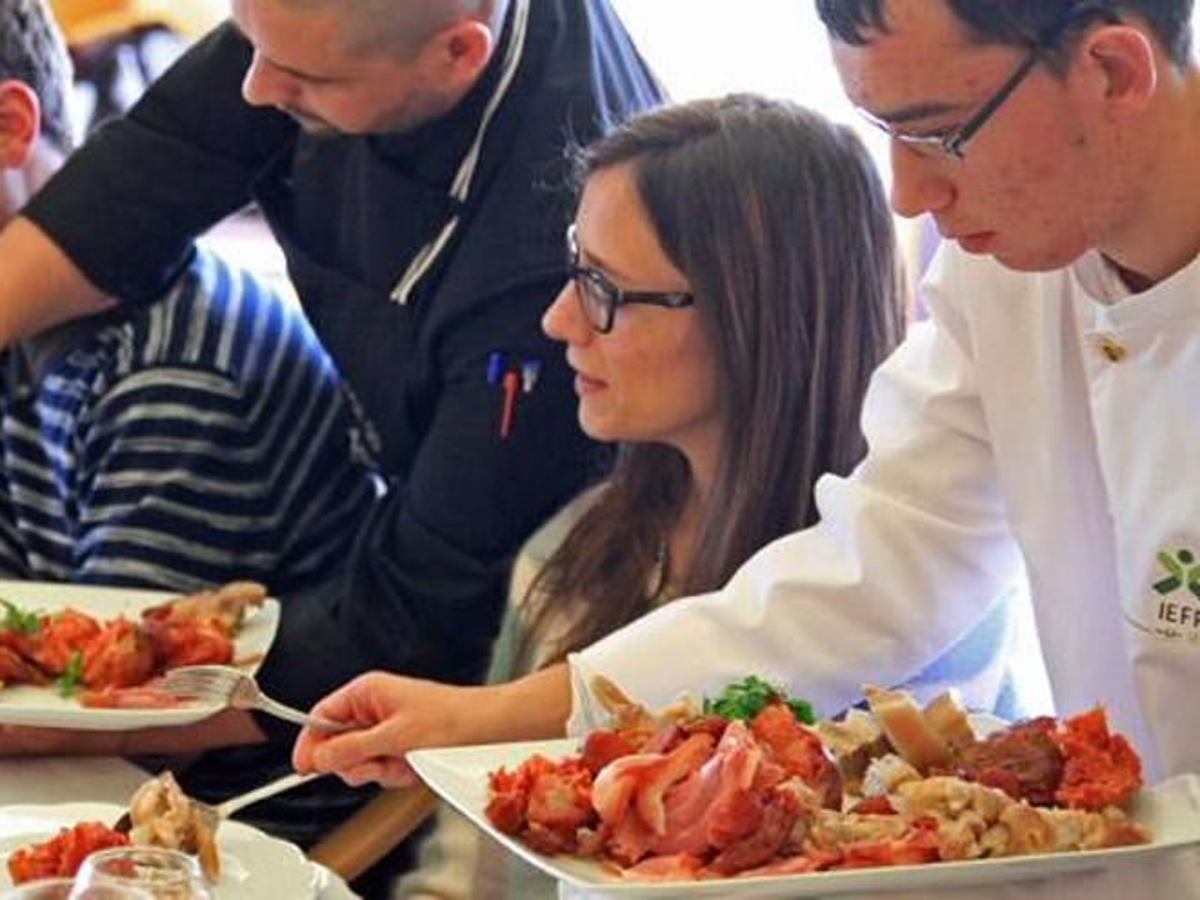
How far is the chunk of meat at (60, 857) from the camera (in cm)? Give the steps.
Endpoints: (11, 881), (122, 831)
Physical span: about 6.8 cm
Span in pixels = sqrt((122 - 11)^2 + (881 - 831)^2) = 122 px
Focal length: about 3940 px
Distance = focal length * physical span / span in pixels = 3940 * 6.8 / 122 = 219.6 cm
